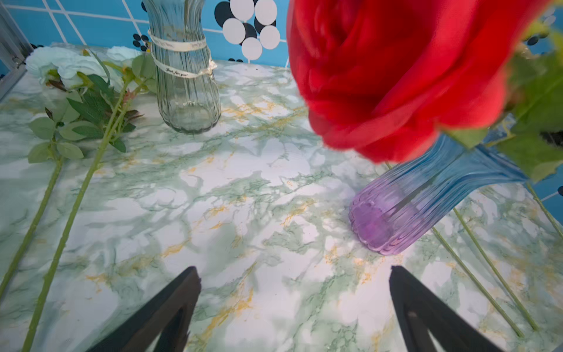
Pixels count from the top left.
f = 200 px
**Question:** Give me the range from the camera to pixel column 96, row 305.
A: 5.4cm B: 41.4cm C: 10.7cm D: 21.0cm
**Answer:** D

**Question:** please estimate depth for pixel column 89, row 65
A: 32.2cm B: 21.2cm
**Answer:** A

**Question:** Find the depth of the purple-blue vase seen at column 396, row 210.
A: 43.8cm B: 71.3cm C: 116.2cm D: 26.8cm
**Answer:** D

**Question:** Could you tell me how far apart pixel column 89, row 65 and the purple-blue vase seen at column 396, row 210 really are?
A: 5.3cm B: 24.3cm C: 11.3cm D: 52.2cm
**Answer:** D

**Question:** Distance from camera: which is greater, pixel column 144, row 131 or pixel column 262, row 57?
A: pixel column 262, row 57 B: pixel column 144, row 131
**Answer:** A

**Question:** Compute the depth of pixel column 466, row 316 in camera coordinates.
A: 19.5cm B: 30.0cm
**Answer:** B

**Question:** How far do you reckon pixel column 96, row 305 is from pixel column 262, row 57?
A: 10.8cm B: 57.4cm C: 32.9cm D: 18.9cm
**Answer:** B

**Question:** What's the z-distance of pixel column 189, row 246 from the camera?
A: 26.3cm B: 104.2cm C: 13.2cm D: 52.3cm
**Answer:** A

